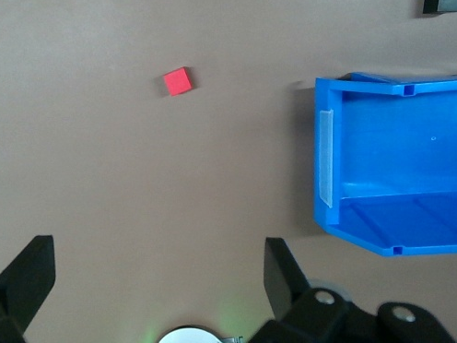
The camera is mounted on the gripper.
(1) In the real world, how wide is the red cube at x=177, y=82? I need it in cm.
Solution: Probably around 3.8 cm.
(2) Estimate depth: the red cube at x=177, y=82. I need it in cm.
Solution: The camera is 56.6 cm from the red cube at x=177, y=82.
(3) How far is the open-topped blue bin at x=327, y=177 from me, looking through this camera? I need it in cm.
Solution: Its depth is about 55.3 cm.
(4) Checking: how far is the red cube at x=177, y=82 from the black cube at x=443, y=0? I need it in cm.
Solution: Looks like 40.7 cm.
